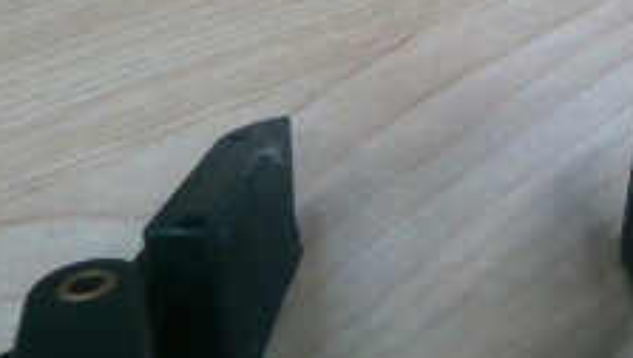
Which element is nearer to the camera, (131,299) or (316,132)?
(131,299)

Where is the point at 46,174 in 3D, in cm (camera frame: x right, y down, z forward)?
(-4.9, -0.1, 12.0)

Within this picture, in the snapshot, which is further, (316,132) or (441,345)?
(316,132)

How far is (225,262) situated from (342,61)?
66mm

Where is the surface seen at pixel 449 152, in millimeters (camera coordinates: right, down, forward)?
(25, -5, 112)

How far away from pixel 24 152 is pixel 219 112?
3.7 cm

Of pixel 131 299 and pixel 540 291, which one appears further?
pixel 540 291

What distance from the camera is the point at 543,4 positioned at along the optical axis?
124 millimetres

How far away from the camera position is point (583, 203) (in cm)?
10.4

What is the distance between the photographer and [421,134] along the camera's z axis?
0.114 m

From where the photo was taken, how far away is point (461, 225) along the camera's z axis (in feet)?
0.346

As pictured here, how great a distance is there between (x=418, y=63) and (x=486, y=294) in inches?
1.89

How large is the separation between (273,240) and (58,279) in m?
0.026

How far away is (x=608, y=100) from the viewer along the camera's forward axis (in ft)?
0.369

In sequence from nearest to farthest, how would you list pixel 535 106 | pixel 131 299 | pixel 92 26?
pixel 131 299, pixel 535 106, pixel 92 26

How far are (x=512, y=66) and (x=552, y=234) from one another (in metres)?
0.036

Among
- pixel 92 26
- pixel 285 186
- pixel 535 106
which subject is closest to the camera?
pixel 285 186

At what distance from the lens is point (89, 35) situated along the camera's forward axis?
5.27 inches

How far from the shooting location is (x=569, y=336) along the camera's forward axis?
9.5cm

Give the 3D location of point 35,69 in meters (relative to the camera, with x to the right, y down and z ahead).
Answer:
(-0.056, -0.022, 0.131)

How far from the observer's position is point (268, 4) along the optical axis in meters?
0.132

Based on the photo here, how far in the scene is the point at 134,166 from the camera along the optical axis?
11.9 cm

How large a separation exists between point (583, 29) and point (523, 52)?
0.014 m
